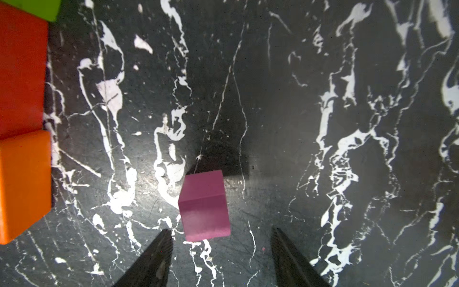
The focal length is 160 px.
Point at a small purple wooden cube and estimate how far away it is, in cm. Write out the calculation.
Pixel: (203, 206)
Edges: (179, 210), (226, 202)
Apparent size = sqrt((226 - 179)^2 + (210 - 202)^2) = 48 px
True size: about 2.8 cm
Depth = focal length * true size / apparent size = 160 * 2.8 / 48 = 9.3 cm
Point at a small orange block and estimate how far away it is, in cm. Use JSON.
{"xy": [34, 178], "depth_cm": 10.2}
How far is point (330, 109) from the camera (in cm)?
11.6
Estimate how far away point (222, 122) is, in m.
0.11
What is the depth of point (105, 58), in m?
0.10
